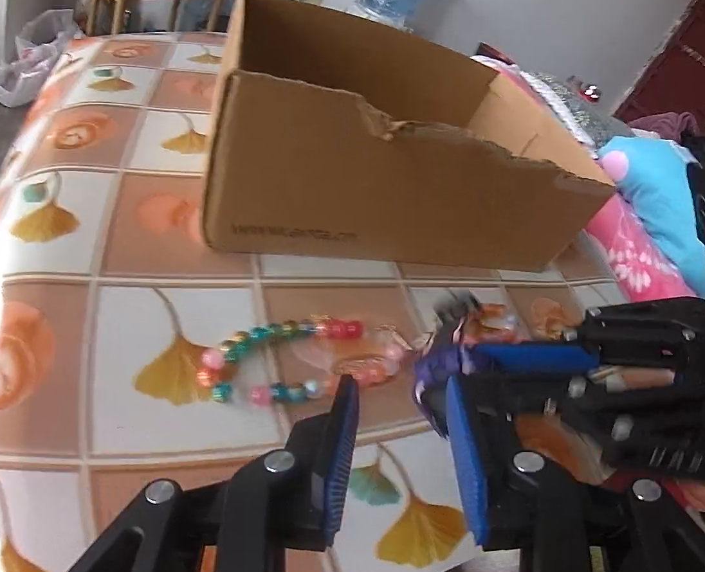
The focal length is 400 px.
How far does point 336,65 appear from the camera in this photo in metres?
0.32

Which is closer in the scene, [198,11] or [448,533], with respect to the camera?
[448,533]

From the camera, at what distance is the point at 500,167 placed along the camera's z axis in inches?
8.70

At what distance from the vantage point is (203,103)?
13.01 inches

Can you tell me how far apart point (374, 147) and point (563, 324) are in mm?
234

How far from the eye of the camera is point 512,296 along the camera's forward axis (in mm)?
306

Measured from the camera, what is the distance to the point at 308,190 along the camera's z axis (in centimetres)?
20.8

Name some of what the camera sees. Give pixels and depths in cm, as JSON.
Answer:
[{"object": "cardboard box", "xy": [397, 182], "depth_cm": 21.7}]

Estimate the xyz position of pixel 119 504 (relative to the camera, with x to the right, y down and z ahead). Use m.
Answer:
(-0.100, 0.089, 0.125)

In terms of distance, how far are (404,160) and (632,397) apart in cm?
16.5

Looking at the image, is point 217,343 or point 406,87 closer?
point 217,343

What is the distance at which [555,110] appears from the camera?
2.319 ft

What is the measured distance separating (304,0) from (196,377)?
1918 millimetres

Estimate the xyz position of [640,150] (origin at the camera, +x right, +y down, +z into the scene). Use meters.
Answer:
(0.460, -0.228, 0.491)

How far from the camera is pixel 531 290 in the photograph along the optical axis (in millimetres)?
322

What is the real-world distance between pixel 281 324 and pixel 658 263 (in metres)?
0.52

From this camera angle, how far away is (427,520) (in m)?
0.17

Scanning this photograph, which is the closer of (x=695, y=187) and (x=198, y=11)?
(x=695, y=187)
